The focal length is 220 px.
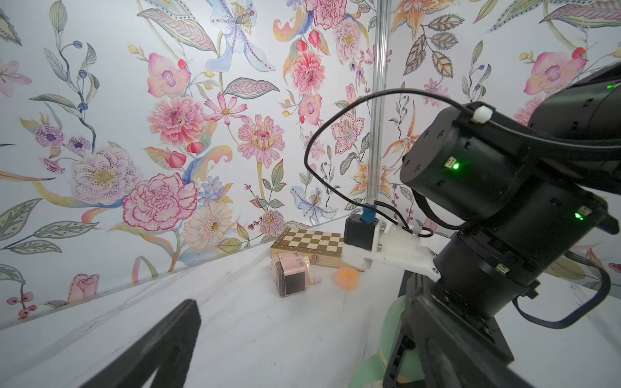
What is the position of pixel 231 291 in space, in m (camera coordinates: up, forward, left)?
(-0.201, 0.456, 0.161)

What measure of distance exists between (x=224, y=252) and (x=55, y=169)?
388mm

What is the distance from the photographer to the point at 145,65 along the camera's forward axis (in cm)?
47.2

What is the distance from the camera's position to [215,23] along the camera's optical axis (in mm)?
534

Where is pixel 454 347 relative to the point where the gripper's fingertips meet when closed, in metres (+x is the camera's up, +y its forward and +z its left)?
(0.002, -0.024, -0.048)

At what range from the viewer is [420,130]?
0.76 meters

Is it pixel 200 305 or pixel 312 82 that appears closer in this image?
pixel 200 305

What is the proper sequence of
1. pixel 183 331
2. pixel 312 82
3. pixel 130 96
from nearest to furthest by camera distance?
pixel 183 331
pixel 130 96
pixel 312 82

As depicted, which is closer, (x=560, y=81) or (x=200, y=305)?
(x=200, y=305)

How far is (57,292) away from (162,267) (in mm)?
181

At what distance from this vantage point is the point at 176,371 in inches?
3.12

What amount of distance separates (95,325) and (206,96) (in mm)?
490

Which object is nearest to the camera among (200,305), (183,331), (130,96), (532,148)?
(183,331)

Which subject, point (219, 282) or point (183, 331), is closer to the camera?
point (183, 331)

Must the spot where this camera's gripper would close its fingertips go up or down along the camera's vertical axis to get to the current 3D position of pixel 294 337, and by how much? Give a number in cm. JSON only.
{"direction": "down", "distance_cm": 17.5}

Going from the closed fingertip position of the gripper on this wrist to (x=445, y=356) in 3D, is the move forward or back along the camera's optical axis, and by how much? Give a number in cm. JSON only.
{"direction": "back", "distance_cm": 1.7}

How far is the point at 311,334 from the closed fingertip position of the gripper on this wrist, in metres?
0.31

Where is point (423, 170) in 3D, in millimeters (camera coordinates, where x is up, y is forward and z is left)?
(13, 154, -82)

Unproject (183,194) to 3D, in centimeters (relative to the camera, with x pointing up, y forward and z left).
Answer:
(-1.1, 55.5, 31.6)

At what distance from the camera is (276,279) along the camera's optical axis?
0.45 meters

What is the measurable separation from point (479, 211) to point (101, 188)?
2.097ft

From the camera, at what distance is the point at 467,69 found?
62.9 cm

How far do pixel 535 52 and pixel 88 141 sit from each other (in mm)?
1014

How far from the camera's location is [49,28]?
387mm

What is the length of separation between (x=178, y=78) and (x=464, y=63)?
0.78 meters

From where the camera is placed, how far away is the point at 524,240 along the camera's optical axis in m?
0.15

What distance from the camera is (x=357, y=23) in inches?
30.41
